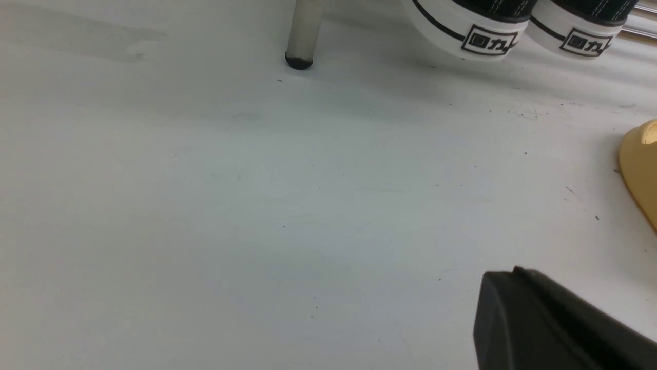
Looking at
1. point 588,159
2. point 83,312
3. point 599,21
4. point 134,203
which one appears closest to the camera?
point 83,312

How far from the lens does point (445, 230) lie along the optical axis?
27.3 cm

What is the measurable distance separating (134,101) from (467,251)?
0.22 m

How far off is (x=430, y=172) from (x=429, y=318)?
0.11 m

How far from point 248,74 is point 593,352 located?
0.29 metres

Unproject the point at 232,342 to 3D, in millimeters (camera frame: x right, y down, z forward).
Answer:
(-42, 65, 198)

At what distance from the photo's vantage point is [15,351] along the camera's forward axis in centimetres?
17.7

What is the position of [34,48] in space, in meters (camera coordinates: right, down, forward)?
(-0.191, -0.092, 0.299)

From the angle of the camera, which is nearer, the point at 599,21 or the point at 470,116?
the point at 599,21

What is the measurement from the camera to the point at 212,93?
310mm

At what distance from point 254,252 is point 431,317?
9.3cm

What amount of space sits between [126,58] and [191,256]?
0.17 metres

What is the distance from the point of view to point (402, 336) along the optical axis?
0.718 feet

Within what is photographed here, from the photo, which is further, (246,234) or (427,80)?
(427,80)

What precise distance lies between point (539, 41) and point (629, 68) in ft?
0.88

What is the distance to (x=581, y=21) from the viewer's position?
28.9 cm

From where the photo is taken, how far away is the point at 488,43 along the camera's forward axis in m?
0.26

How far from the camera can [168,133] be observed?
275 mm

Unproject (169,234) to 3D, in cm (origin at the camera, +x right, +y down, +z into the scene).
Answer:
(-7.9, 2.1, 22.8)

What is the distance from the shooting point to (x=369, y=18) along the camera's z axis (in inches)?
17.29

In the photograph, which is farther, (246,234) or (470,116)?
(470,116)

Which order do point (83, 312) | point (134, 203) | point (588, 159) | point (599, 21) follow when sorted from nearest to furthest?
point (83, 312) < point (134, 203) < point (599, 21) < point (588, 159)

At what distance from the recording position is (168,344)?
0.628 feet
